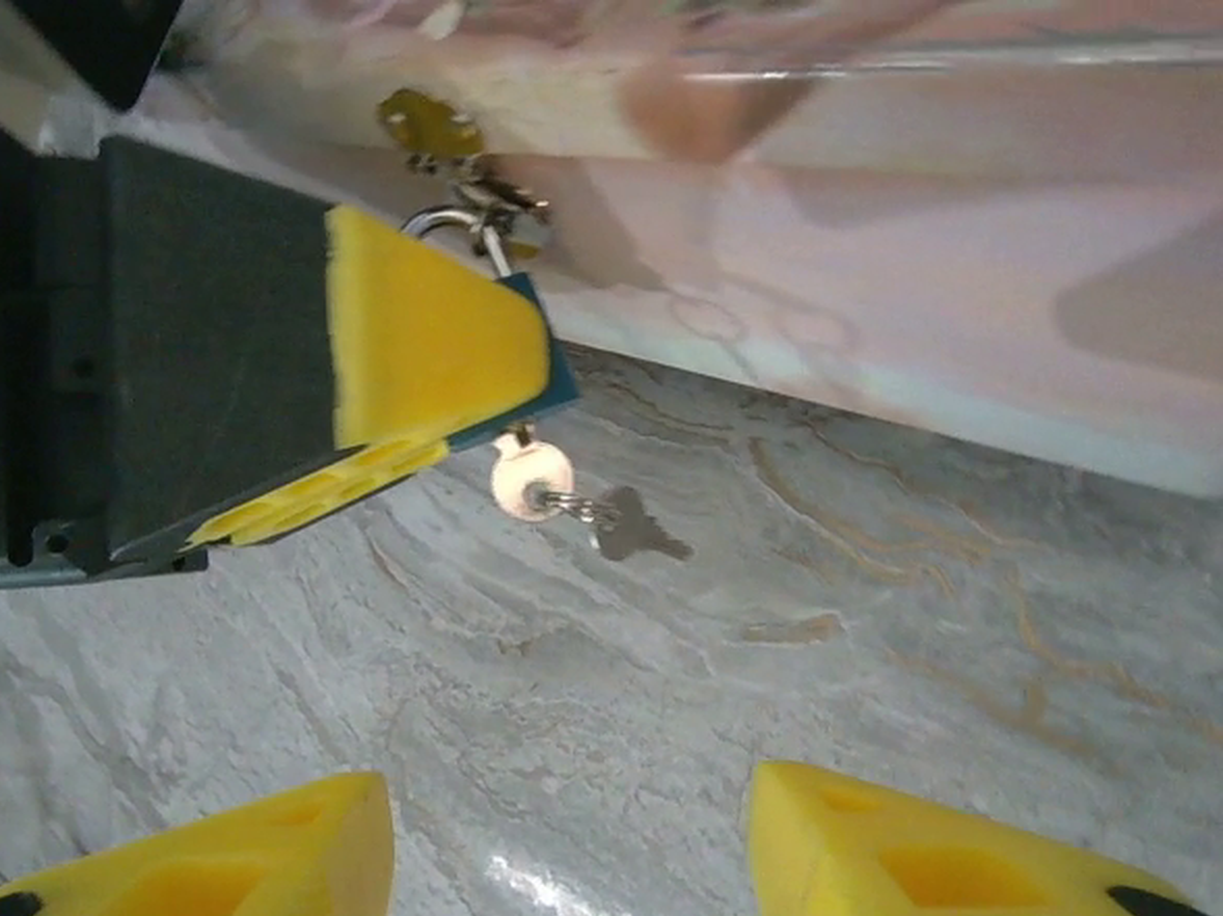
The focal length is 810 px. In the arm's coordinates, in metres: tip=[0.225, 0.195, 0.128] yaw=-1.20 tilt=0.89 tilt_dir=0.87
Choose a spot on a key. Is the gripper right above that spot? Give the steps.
Key: at (532, 474)
Spot straight below the gripper: (818, 772)
Offset right in the picture: about -0.021 m
Offset up in the picture: about 0.051 m
Picture right, in the arm's axes = (cos(yaw), sin(yaw)) = (cos(-1.20), sin(-1.20)) = (0.362, -0.932)
Picture up, in the arm's axes = (-sin(yaw), cos(yaw)) = (0.932, 0.362)
Move = offset right * picture right + offset up * picture up = -0.021 * (0.362, -0.932) + 0.051 * (0.932, 0.362) = (0.040, 0.038) m
Goal = tip + move = (0.225, 0.195) + (0.040, 0.038) = (0.265, 0.233) m
Distance to move = sqrt(0.040^2 + 0.038^2) = 0.055 m
Lined up (within 0.02 m)? 0.055 >= 0.02, so no
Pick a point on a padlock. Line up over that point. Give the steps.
Padlock: at (553, 379)
Spot straight below the gripper: (818, 772)
Offset right in the picture: about -0.015 m
Offset up in the picture: about 0.066 m
Picture right, in the arm's axes = (cos(yaw), sin(yaw)) = (cos(-1.20), sin(-1.20)) = (0.362, -0.932)
Picture up, in the arm's axes = (-sin(yaw), cos(yaw)) = (0.932, 0.362)
Move = offset right * picture right + offset up * picture up = -0.015 * (0.362, -0.932) + 0.066 * (0.932, 0.362) = (0.056, 0.038) m
Goal = tip + move = (0.225, 0.195) + (0.056, 0.038) = (0.281, 0.233) m
Distance to move = sqrt(0.056^2 + 0.038^2) = 0.068 m
Lined up before moving (within 0.02 m)? 0.068 >= 0.02, so no
